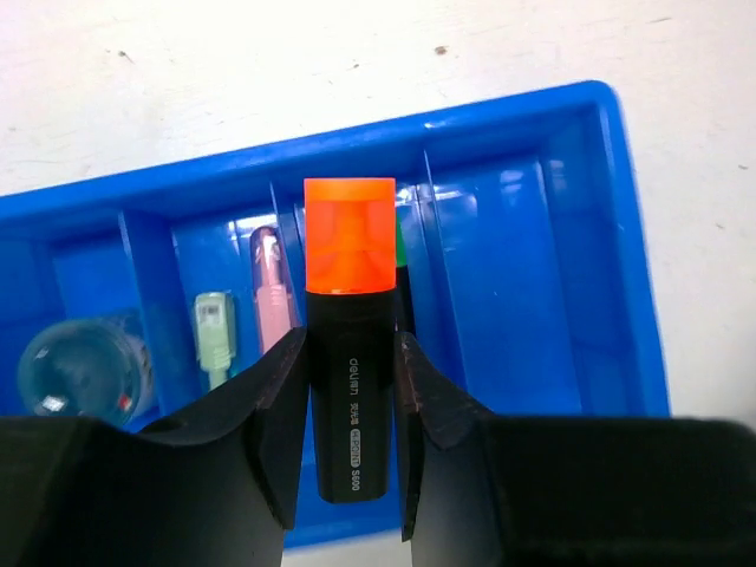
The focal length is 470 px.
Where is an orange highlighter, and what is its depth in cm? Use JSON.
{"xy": [350, 213], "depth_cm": 12.7}
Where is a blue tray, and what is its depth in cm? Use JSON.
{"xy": [517, 207], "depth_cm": 29.8}
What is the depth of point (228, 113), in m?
0.298
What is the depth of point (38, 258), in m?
0.288
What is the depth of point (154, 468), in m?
0.046
